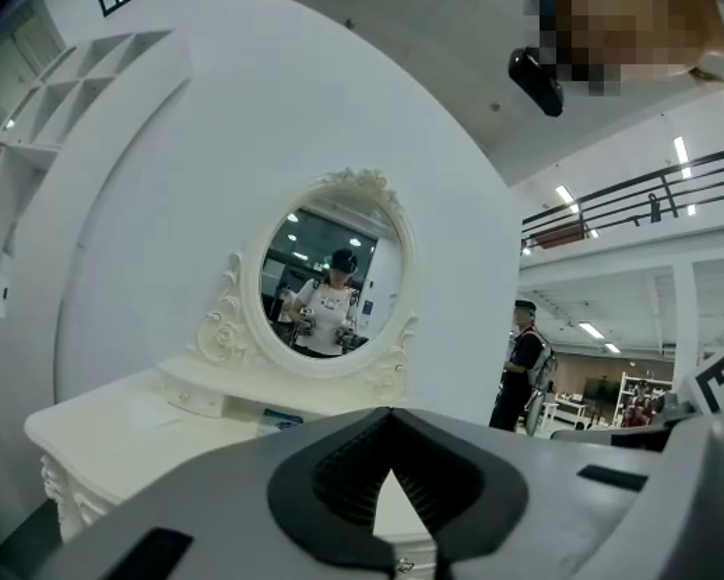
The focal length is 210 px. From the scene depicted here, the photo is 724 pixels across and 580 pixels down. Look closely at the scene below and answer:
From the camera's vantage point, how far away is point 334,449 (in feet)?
0.22

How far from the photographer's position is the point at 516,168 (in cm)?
394.7

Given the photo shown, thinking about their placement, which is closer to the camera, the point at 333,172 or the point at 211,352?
the point at 211,352

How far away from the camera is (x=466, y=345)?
2.618ft

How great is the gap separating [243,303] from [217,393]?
0.804 ft

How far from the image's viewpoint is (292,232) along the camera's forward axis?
0.66 m

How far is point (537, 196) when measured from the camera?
13.409 feet

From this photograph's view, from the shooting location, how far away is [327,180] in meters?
0.66

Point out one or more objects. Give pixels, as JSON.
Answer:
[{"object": "table", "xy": [125, 431]}, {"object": "person", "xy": [523, 361]}]

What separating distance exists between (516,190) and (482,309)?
572.1 centimetres

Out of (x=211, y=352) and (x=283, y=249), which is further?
(x=283, y=249)

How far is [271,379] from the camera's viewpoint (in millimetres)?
560

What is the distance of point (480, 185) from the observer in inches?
37.13

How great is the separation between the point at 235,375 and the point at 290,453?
58.7cm

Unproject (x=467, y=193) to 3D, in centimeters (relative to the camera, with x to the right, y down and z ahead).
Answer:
(49.3, -47.5, 89.9)

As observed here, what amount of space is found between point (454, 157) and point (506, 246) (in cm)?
53.7

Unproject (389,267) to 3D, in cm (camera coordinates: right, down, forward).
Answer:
(9.5, -8.0, 73.8)

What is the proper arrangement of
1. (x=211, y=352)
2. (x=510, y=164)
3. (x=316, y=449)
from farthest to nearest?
(x=510, y=164) > (x=211, y=352) > (x=316, y=449)
